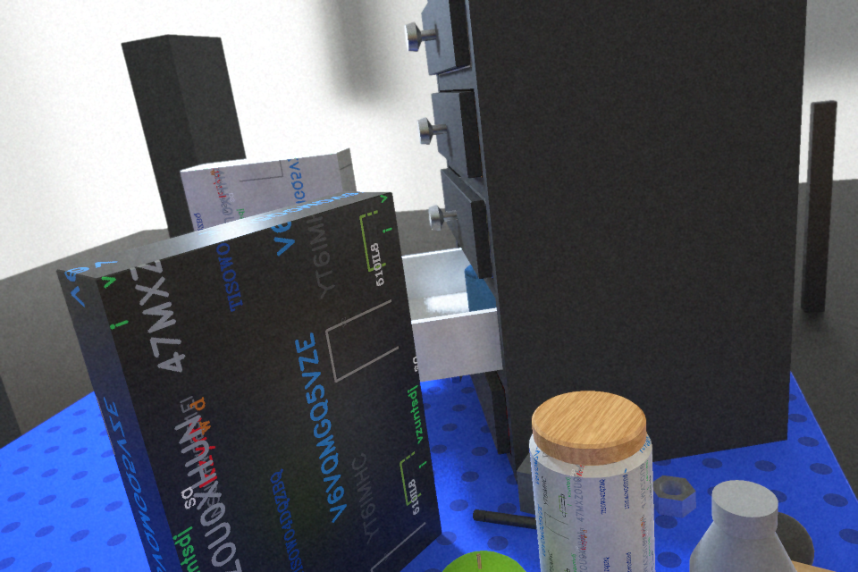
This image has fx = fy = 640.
viewer distance to the nut at (674, 496) (metres): 0.528
lens-to-box at (264, 391) distance (metres): 0.393
distance camera to the jar at (593, 484) (metres): 0.384
measured depth of the spot at pixel (446, 339) (metres): 0.580
the spot at pixel (224, 154) distance from viewpoint (metres): 3.247
closer to viewer the spot at pixel (74, 458) vs the spot at pixel (527, 76): spot at pixel (527, 76)
